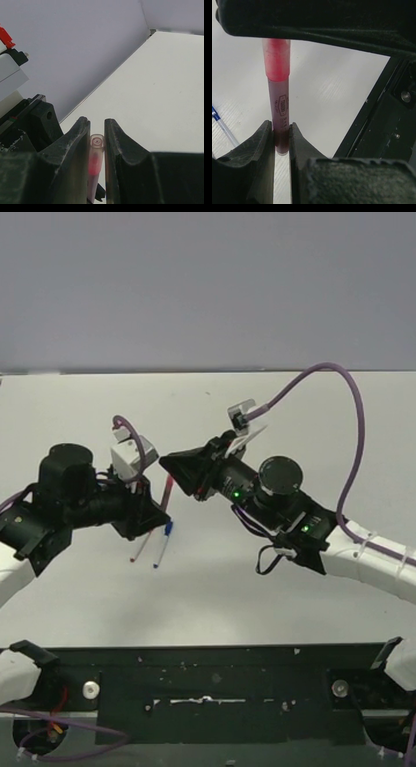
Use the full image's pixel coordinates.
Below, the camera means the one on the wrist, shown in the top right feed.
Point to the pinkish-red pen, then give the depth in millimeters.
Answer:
(278,107), 109 millimeters

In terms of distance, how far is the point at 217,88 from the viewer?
324 mm

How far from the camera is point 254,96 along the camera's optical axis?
0.349 meters

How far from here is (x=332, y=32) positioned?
71 millimetres

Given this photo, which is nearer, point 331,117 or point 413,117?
point 331,117

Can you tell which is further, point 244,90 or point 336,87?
point 336,87

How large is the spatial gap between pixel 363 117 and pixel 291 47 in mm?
230

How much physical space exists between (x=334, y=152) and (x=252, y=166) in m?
0.354

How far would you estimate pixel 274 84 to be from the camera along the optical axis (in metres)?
0.098

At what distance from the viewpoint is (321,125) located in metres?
0.397

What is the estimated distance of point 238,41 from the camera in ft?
1.176

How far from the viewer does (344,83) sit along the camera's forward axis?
442 millimetres

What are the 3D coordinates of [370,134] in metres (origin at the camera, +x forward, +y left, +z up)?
(0.442, -0.127, -0.075)

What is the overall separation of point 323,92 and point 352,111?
8.2cm

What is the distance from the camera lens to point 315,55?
0.426 m

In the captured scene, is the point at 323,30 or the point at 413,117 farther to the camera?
the point at 413,117

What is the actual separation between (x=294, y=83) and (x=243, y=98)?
0.363ft

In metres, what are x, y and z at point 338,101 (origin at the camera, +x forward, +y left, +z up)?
(0.427, -0.054, 0.001)
